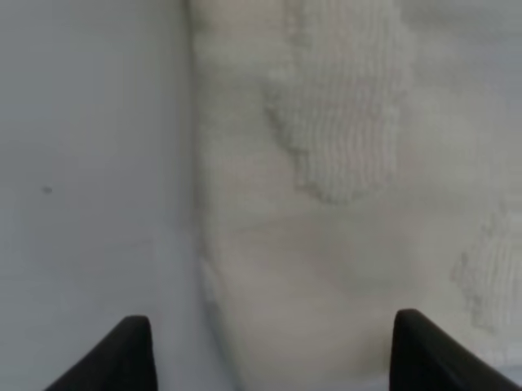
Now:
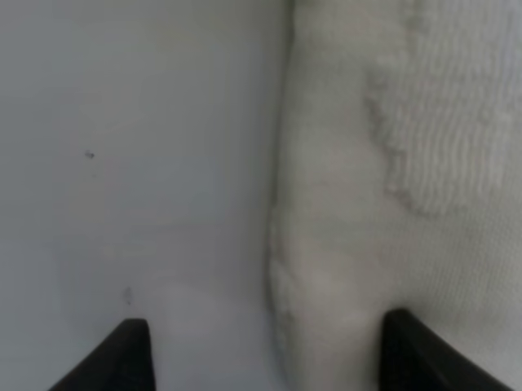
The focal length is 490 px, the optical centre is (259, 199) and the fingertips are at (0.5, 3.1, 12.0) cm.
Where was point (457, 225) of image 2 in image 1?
[363, 206]
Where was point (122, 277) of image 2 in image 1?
[94, 286]
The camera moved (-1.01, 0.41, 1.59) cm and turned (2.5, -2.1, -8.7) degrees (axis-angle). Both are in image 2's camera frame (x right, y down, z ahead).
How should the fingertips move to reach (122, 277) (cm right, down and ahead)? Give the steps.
Same point in image 1: (94, 286)
Lens distortion: small
Corrected for the turn = (94, 286) rotated by (-2.5, 2.1, 8.7) degrees = (100, 282)
Parallax in x = 100 − 122 = -22 px
Pixels from centre = 100 − 259 = -159 px
Depth = (focal length × move right − pixels from centre × move ahead) / parallax = (490 × (-1.01) − (-159) × 1.59) / (-22) = (-494.9 − (-252.81)) / (-22) = -242.09 / (-22) = 11.0 cm
Right of the camera = (x − centre x) × depth / focal length = (122 − 259) × 11.0 / 490 = -3.1 cm
Down from the camera = (y − centre y) × depth / focal length = (277 − 199) × 11.0 / 490 = 1.8 cm
Offset = (right, down, depth) − fingertips = (-3.1, 1.8, 11.0) − (0.5, 3.1, 12.0) = (-3.6, -1.3, -1.0) cm
Between the fingers? maybe
